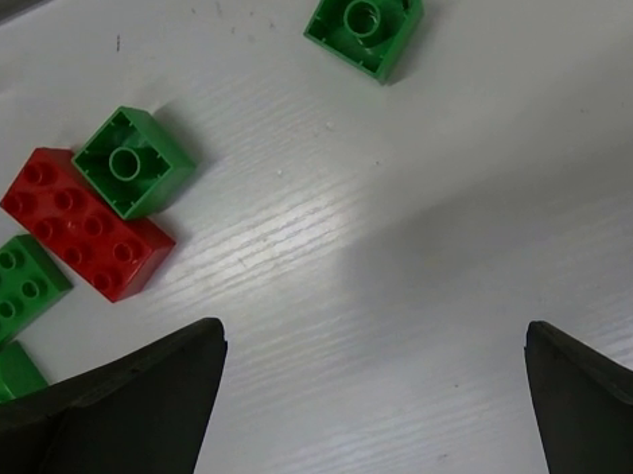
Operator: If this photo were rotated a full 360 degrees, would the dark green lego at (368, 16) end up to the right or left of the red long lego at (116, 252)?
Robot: right
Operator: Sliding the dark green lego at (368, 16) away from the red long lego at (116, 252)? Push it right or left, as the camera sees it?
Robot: right
